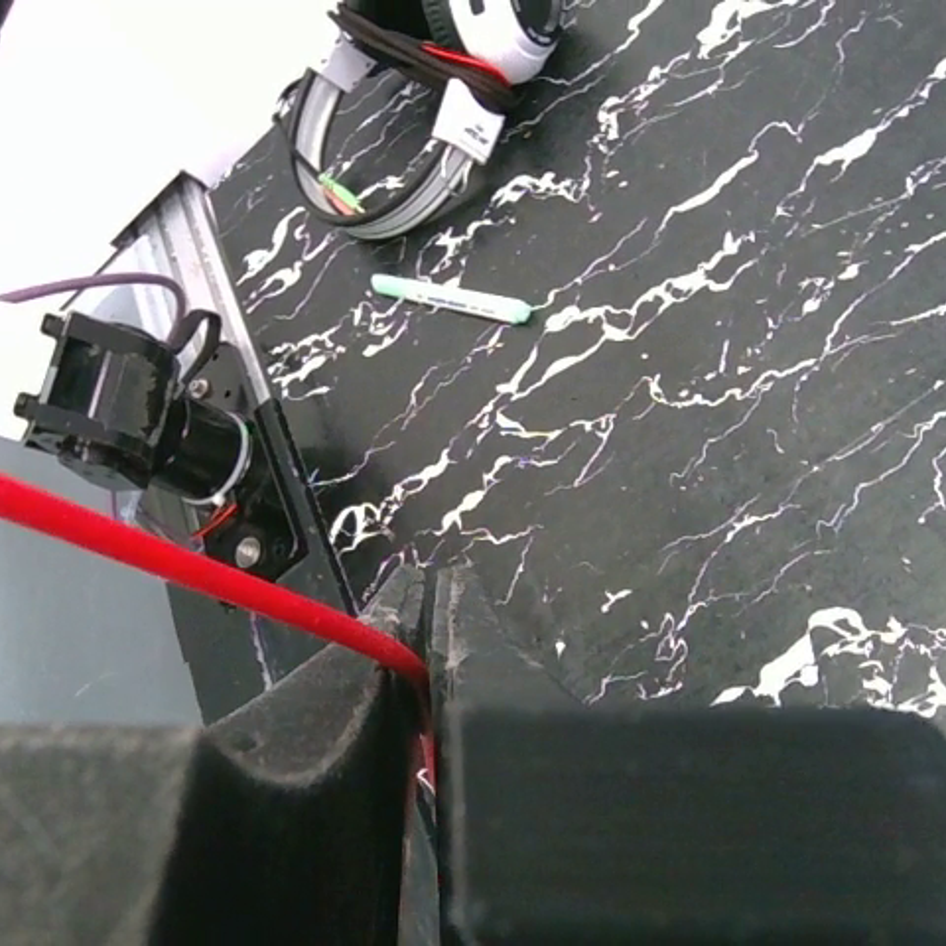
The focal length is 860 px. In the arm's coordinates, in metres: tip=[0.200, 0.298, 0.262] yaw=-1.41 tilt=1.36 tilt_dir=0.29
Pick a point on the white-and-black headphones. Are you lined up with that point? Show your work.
White-and-black headphones: at (470, 48)
Going straight down, the gripper lands at: (782, 749)
Offset right in the image ~ -0.092 m
Offset up in the image ~ 0.389 m
Image right, in the arm's axes = (cos(yaw), sin(yaw)) = (cos(-1.41), sin(-1.41)) = (0.160, -0.987)
Image up, in the arm's axes = (-sin(yaw), cos(yaw)) = (0.987, 0.160)
Move = offset right * image right + offset up * image up = -0.092 * (0.160, -0.987) + 0.389 * (0.987, 0.160) = (0.369, 0.153) m
Goal = tip + move = (0.200, 0.298) + (0.369, 0.153) = (0.569, 0.451) m
Length of the move = sqrt(0.369**2 + 0.153**2) = 0.399 m
Lined up (within 0.02 m)? 0.399 >= 0.02, so no
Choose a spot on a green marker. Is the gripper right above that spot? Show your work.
Green marker: at (505, 310)
Going straight down, the gripper lands at: (782, 749)
Offset right in the image ~ -0.109 m
Offset up in the image ~ 0.250 m
Image right, in the arm's axes = (cos(yaw), sin(yaw)) = (cos(-1.41), sin(-1.41)) = (0.160, -0.987)
Image up, in the arm's axes = (-sin(yaw), cos(yaw)) = (0.987, 0.160)
Move = offset right * image right + offset up * image up = -0.109 * (0.160, -0.987) + 0.250 * (0.987, 0.160) = (0.229, 0.148) m
Goal = tip + move = (0.200, 0.298) + (0.229, 0.148) = (0.429, 0.446) m
Length of the move = sqrt(0.229**2 + 0.148**2) = 0.273 m
Lined up (within 0.02 m)? 0.273 >= 0.02, so no
